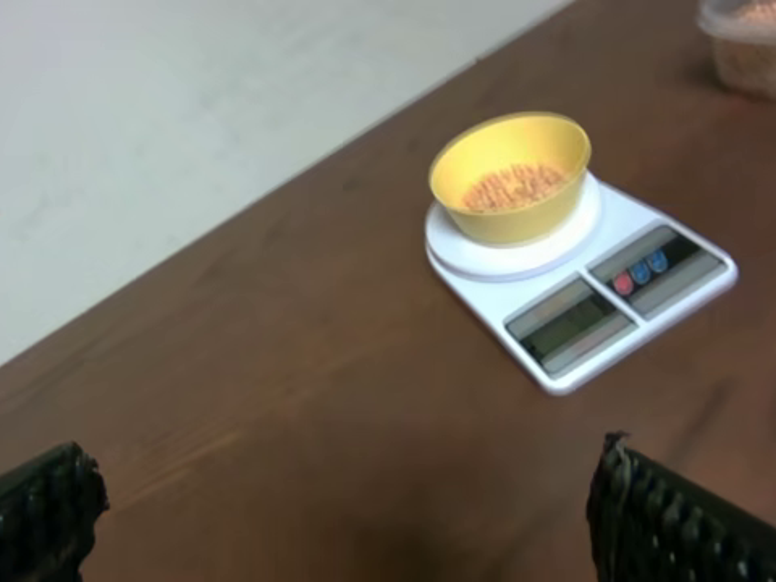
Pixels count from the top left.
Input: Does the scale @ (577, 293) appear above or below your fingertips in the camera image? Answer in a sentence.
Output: The scale @ (577, 293) appears above the fingertips in the camera image.
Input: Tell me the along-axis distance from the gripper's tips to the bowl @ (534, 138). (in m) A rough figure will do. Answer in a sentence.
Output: The along-axis distance from the fingertips to the bowl @ (534, 138) works out to 0.37 m.
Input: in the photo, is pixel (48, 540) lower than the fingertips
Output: Yep.
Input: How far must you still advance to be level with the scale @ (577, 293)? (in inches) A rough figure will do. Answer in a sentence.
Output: In the gripper's forward direction, the gap from the tips to the scale @ (577, 293) measures 10 in.
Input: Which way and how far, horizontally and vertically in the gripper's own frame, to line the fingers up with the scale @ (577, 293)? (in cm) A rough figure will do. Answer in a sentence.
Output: To center the scale @ (577, 293) on the tool axis, the gripper moves 16 cm to the right and 9 cm down.
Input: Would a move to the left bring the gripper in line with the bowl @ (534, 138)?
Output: nope
